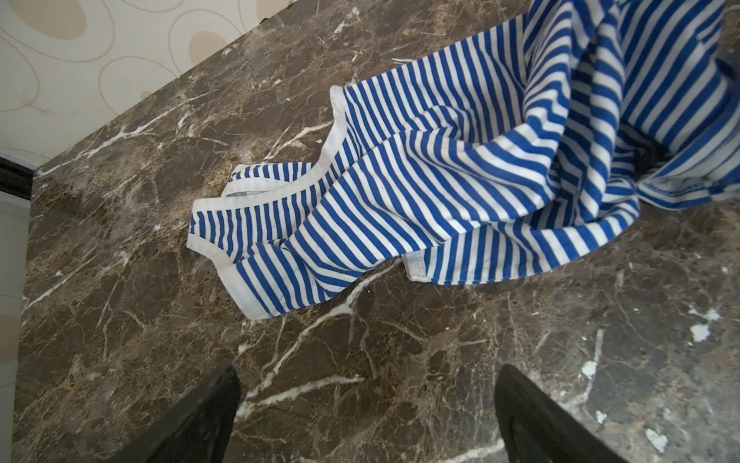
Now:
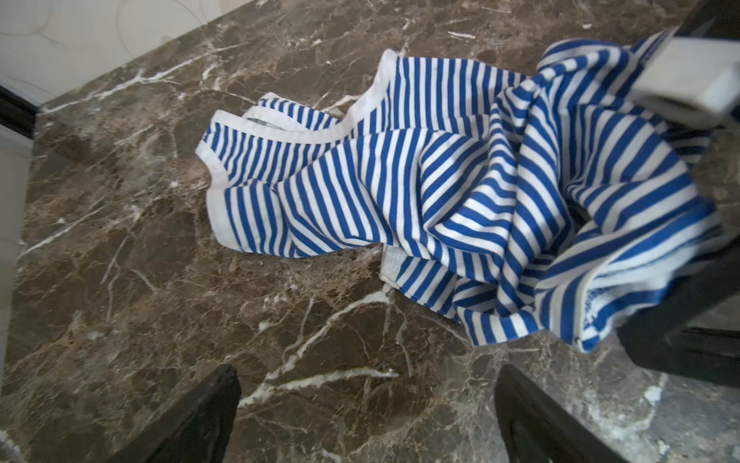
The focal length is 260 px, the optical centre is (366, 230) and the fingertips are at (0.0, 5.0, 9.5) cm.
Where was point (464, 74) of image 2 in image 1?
[403, 79]
